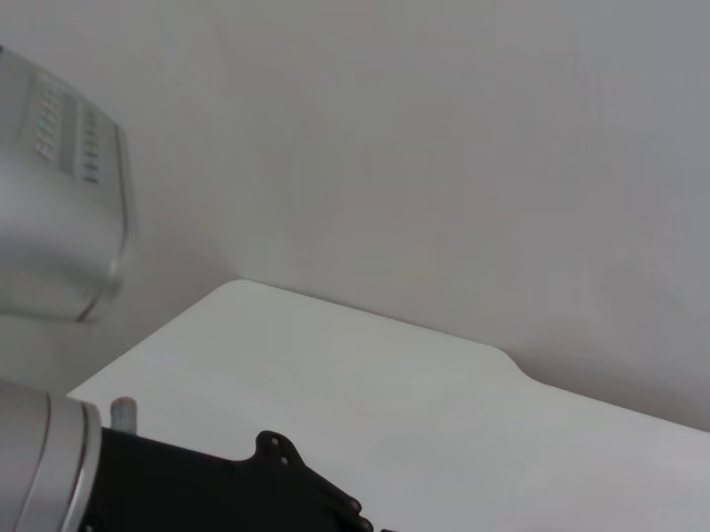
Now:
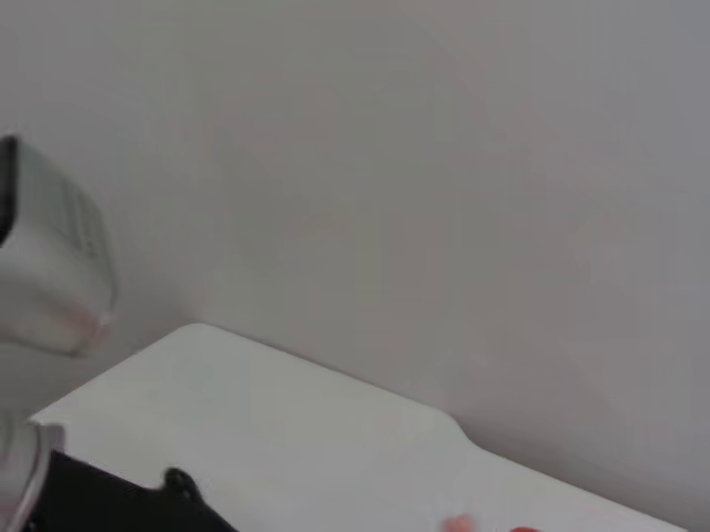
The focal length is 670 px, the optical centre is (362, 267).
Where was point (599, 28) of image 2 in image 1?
out of view
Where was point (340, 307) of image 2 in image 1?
[378, 247]
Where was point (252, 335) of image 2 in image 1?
[293, 286]
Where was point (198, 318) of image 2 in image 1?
[237, 274]
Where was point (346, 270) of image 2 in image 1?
[381, 207]
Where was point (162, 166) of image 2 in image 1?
[182, 119]
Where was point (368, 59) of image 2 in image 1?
out of view
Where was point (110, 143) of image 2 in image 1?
[128, 101]
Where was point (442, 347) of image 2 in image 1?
[489, 278]
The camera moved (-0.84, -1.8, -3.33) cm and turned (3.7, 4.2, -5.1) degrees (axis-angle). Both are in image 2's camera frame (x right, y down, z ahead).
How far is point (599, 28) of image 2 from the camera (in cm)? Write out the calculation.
Same point in image 1: out of view, so can't triangulate
Estimated depth ≈ 37.8 cm
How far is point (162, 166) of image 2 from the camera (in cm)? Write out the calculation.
Same point in image 1: (182, 119)
Lens distortion: small
With the camera's turn undone = (182, 119) rotated by (-3.7, -4.2, 5.1) degrees = (143, 143)
Parallax in y = 143 - 166 = -23 px
Pixels from centre = 143 - 267 = -124 px
Depth = (focal length * move down - pixels from centre * move ahead) / parallax = (670 * (-1.8) - (-124) * (-3.33)) / (-23) = (-1206 - 412.92) / (-23) = -1618.92 / (-23) = 70.4 cm
